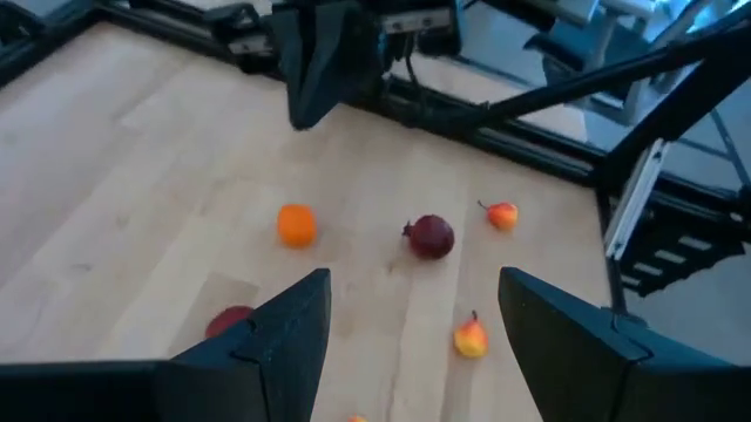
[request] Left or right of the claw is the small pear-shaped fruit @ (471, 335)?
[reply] right
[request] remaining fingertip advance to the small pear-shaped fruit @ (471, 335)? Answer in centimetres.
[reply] 19.4 cm
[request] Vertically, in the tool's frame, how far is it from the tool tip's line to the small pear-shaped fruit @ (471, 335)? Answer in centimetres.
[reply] down by 16.8 cm
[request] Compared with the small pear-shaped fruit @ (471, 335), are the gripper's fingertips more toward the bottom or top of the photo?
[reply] top
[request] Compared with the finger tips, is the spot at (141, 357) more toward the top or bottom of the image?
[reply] bottom
